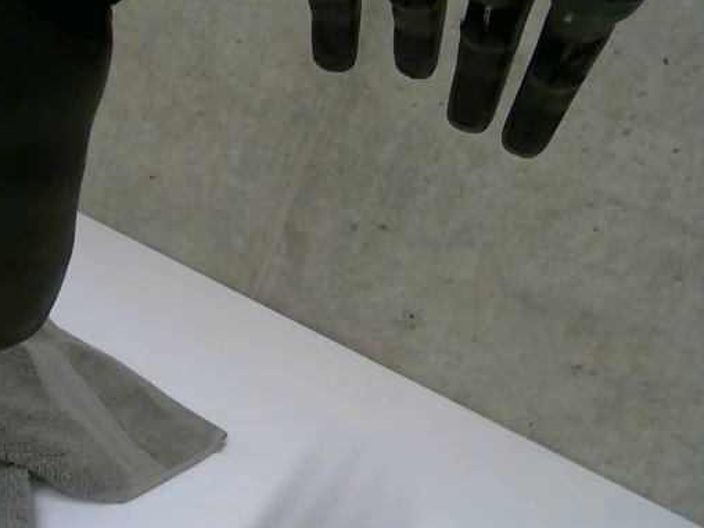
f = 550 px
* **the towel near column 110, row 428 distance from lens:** 15.5 in
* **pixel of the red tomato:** no red tomato in this image
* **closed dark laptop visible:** 0
